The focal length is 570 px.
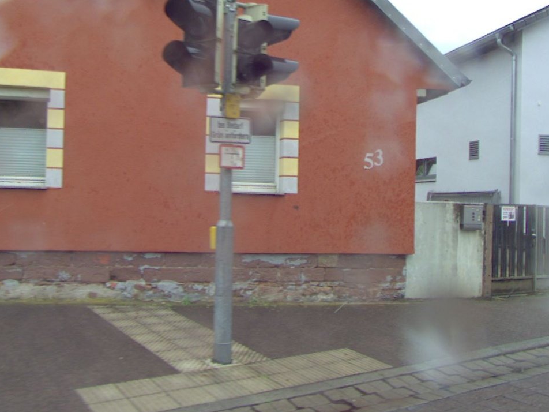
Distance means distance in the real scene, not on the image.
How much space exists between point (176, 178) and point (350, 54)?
9.43 ft

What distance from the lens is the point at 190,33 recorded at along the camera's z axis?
4763mm

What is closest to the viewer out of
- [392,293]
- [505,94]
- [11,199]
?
[11,199]

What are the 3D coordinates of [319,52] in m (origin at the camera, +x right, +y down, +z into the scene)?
(0.60, -1.98, 7.66)

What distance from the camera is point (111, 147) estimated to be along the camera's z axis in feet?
22.8

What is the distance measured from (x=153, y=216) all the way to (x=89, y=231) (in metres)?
0.81

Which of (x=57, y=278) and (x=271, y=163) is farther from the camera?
(x=271, y=163)

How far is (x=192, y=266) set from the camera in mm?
7320

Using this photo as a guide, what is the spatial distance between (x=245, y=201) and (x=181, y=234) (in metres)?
0.93

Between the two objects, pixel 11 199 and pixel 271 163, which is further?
pixel 271 163

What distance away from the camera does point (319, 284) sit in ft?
25.6

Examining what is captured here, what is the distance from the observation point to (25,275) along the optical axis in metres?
6.77

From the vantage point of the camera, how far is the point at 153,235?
7.11 m

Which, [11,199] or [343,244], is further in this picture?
[343,244]

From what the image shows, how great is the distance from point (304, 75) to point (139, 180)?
2.57 metres

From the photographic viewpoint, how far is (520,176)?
15.1m

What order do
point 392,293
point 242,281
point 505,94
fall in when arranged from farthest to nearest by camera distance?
point 505,94 > point 392,293 > point 242,281

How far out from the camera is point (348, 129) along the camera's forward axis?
7778 millimetres

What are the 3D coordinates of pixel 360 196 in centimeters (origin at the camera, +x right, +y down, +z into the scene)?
(115, -13, 790)

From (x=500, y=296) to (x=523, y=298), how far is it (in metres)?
0.31

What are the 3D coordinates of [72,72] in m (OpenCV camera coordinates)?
(-2.51, -1.58, 6.77)

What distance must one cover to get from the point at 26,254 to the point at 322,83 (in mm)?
4385

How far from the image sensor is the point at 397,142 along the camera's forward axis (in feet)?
26.3
